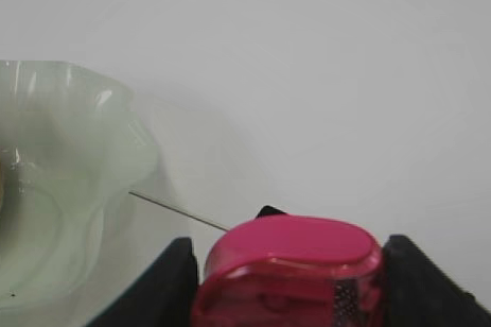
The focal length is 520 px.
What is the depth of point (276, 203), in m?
0.32
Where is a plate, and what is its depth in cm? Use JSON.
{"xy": [68, 225], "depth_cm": 31.6}
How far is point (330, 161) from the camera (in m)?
0.35
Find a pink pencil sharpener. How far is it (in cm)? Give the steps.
Pixel: (288, 310)
Opposite edges: (197, 292), (381, 317)
Size in pixels = √((381 - 197)² + (317 - 292)²) = 186 px
True size ≈ 3.7 cm
Depth = focal length · true size / size in pixels = 520 · 3.7 / 186 = 10.3 cm
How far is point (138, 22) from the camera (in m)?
0.49
